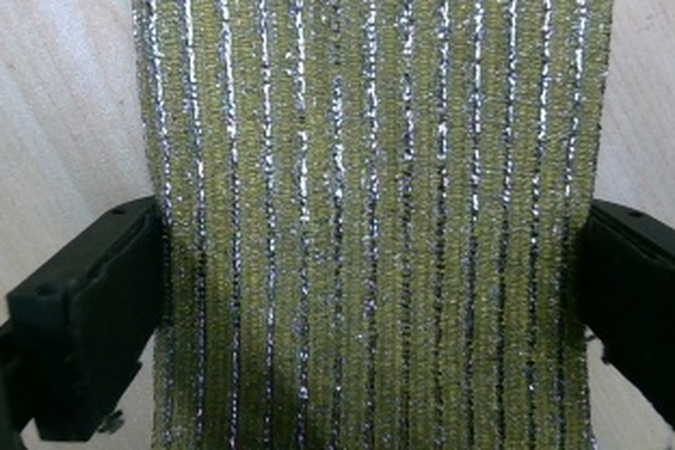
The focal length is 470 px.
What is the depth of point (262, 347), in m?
0.083
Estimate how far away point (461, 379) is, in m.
0.082
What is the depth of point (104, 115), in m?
0.099
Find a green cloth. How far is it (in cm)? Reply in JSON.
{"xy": [371, 63], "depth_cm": 7.8}
